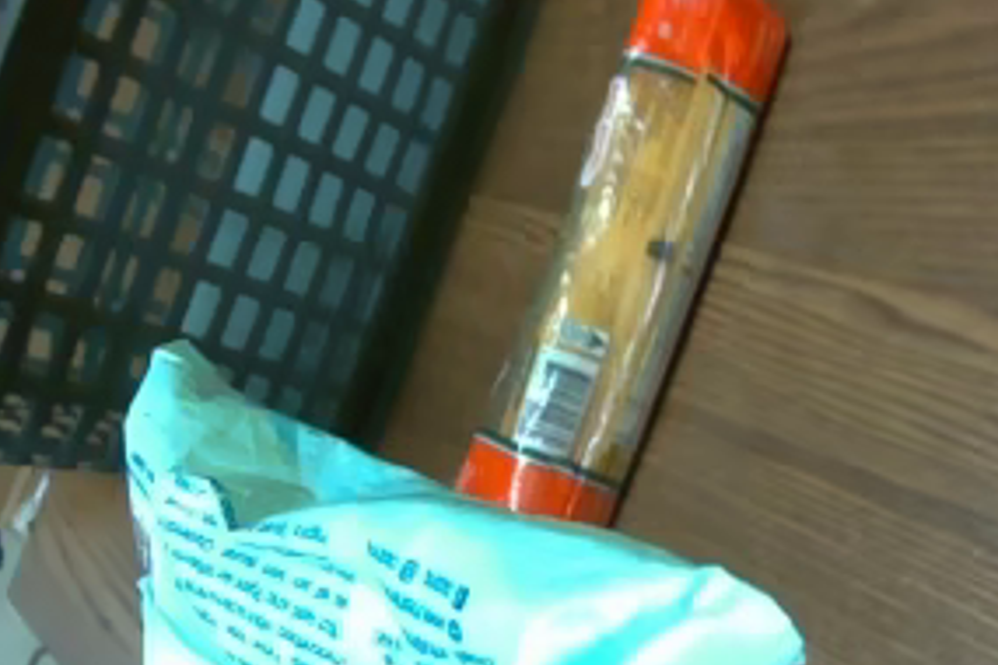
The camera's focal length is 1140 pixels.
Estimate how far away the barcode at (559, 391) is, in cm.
49.2
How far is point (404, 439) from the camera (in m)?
0.65
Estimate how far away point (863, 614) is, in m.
0.42
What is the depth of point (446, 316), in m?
0.65
